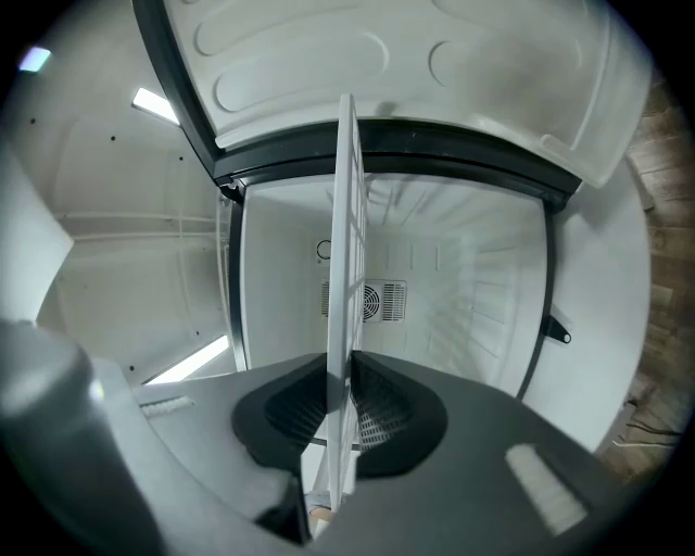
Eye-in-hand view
Could you estimate how far the point at <390, 261> is from the camera? Measure in inches.
Answer: 14
Depth-wise, which is further back, the point at <320, 227> or the point at <244, 377>?
Answer: point at <320, 227>
what depth is the point at <341, 253> at
Measure in inches.
Answer: 4
Who is nearer to the camera, the point at <199, 234> or the point at <345, 162>?
Answer: point at <345, 162>
